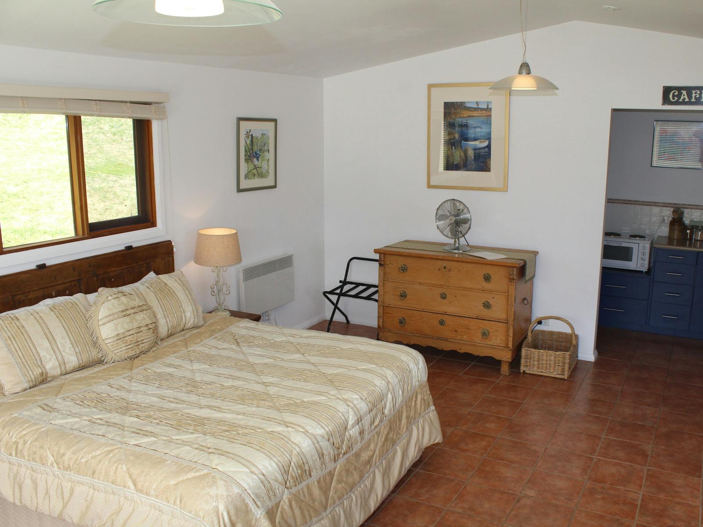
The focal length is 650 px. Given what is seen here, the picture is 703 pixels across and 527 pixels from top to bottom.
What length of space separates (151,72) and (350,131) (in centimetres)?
222

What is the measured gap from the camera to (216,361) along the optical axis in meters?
3.47

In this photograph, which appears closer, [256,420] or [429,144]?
[256,420]

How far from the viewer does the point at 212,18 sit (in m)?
1.75

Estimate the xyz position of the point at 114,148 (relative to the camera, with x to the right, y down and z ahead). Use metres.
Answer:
(-1.49, -0.72, 4.07)

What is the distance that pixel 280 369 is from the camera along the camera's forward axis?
3.34 m

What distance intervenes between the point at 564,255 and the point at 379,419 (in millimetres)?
2824

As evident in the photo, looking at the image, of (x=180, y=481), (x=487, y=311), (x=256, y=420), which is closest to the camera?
(x=180, y=481)

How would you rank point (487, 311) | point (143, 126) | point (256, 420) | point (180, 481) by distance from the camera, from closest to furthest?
point (180, 481)
point (256, 420)
point (143, 126)
point (487, 311)

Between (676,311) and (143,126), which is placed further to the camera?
(676,311)

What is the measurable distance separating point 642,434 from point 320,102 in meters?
3.86

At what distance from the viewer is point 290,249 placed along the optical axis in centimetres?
580

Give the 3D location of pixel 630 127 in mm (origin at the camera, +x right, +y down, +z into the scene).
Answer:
(2702, -1318, 6273)

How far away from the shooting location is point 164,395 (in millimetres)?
3014

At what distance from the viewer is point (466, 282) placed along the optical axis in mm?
5031

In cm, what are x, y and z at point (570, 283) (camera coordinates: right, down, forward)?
(181, 16, 534)

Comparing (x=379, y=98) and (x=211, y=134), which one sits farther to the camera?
(x=379, y=98)

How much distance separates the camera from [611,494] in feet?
11.2

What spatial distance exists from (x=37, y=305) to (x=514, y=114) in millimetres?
3831

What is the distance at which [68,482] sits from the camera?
2486 millimetres

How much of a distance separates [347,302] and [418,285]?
1.25 meters

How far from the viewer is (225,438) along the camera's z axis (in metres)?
2.57

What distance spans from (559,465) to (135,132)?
3.32 m
